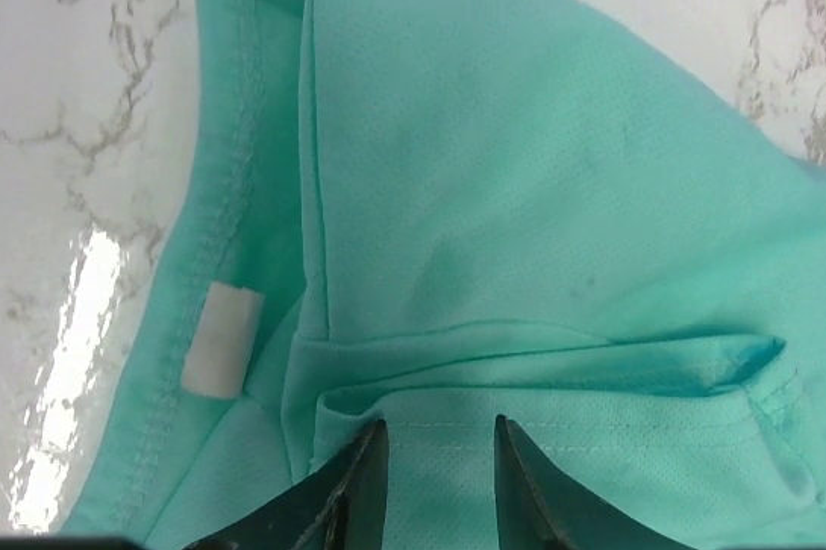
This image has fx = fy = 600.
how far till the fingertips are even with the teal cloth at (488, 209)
5 cm
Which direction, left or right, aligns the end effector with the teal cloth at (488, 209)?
Right
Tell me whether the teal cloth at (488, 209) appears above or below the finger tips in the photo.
Above
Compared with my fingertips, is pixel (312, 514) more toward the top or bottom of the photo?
Bottom
